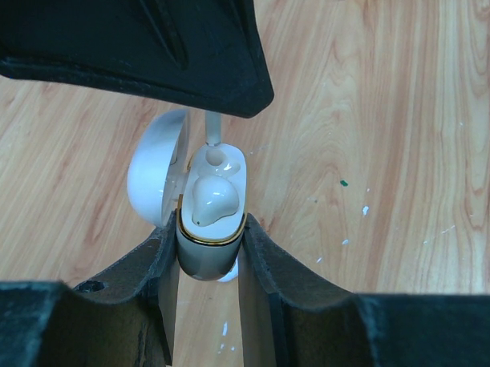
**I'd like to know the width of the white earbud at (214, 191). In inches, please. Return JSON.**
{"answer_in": 0.6}

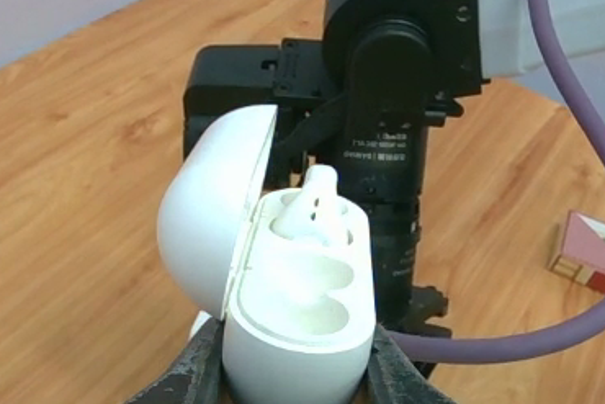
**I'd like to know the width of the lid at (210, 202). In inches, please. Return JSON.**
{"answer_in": 0.5}

